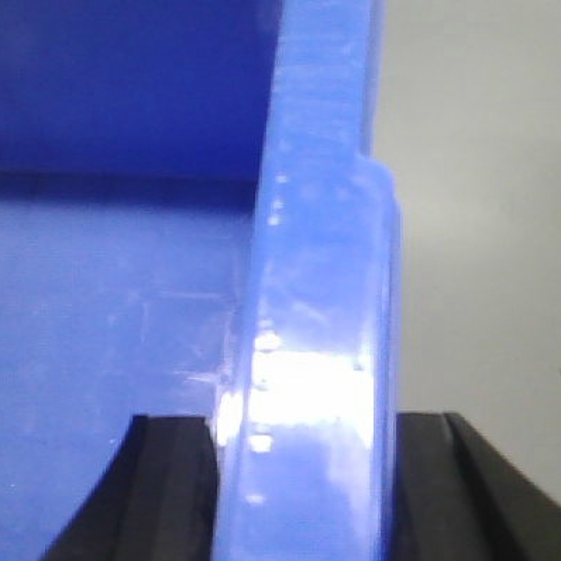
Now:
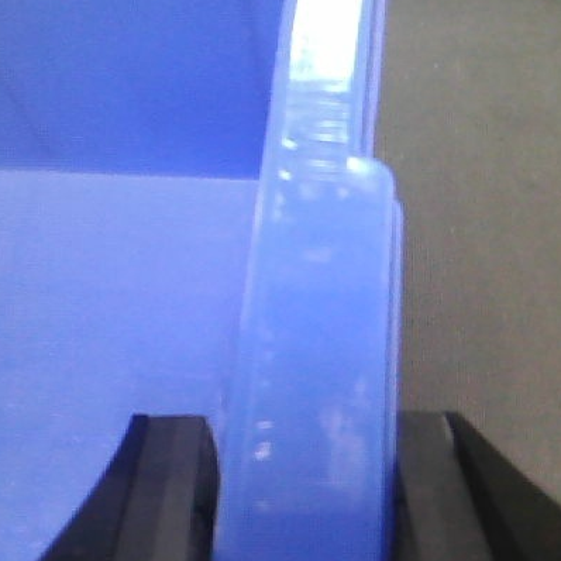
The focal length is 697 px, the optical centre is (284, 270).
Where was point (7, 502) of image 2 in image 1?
[21, 493]
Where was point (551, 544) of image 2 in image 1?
on the gripper
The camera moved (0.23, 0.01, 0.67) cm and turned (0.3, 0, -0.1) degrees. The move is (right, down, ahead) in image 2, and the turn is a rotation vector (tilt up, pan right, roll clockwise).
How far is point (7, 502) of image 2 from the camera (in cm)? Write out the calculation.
In image 1: (21, 493)
Lens distortion: small
Without the rotation = (21, 493) rotated by (-0.3, 0, 0.1) degrees = (20, 497)
Parallax in x = 20 - 7 = 13 px
Pixels from centre = 20 - 284 = -264 px
Depth = (focal length * move right - pixels from centre * move ahead) / parallax = (697 * 0.23 - (-264) * 0.67) / 13 = (160.31 - (-176.88)) / 13 = 337.19 / 13 = 25.9 cm
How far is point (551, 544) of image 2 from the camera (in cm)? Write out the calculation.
In image 1: it moves with the camera, so can't triangulate
Estimated depth ~ 7.6 cm
